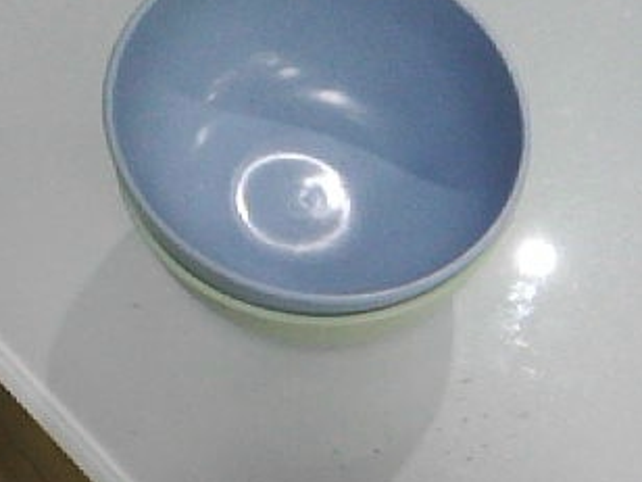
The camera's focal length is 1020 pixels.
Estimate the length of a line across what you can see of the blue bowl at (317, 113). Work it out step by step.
True size ≈ 13.3 cm
Edge pixels: (107, 128), (522, 128)
Apparent size = 522 − 107 = 415 px
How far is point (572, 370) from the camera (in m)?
0.370
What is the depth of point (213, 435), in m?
0.354
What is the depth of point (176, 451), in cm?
35.1
